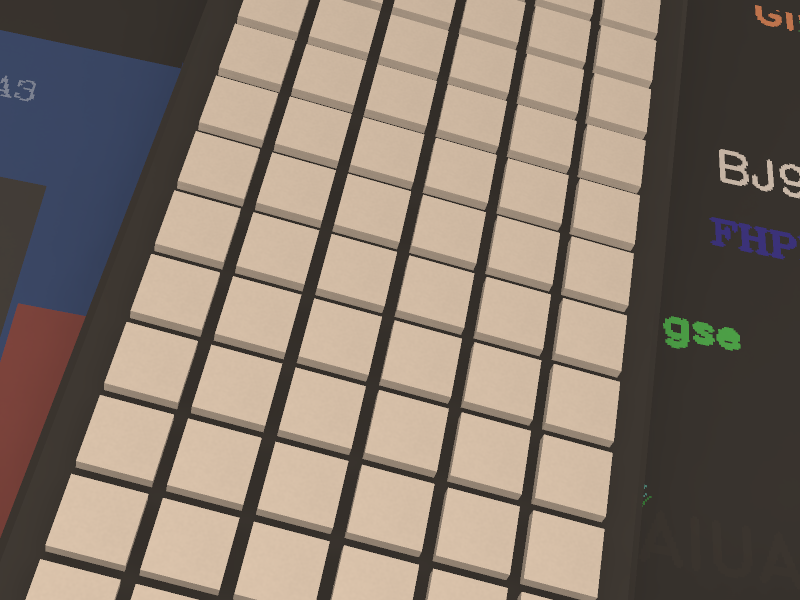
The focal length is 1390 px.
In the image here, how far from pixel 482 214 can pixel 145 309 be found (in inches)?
3.40

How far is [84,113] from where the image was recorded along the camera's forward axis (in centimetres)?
35.2

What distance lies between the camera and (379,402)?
0.30 m

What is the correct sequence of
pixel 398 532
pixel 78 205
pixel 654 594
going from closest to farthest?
pixel 398 532, pixel 654 594, pixel 78 205

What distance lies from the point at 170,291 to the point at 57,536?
0.06 m

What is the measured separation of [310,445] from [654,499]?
85 mm

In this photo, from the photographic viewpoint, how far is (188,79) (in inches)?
13.64

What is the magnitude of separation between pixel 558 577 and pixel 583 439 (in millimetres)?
36

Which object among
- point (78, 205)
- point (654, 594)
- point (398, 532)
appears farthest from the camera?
point (78, 205)

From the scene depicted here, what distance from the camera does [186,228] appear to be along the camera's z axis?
0.32 meters

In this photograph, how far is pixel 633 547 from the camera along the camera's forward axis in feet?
0.98

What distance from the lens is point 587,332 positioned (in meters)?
0.33

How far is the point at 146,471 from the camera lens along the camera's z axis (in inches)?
11.14

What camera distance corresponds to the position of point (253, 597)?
0.27m

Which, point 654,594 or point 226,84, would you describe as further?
point 226,84

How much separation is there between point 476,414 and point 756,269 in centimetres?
10.4

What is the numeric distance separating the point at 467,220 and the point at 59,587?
0.13 metres

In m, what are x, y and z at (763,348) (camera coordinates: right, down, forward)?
(0.093, 0.012, 0.355)

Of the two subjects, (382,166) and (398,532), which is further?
(382,166)

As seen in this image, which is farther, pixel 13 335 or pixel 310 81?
pixel 310 81

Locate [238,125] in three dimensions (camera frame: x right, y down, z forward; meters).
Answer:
(-0.039, -0.043, 0.338)

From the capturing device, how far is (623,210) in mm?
348

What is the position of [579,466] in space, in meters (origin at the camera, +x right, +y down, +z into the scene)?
(0.039, 0.037, 0.305)
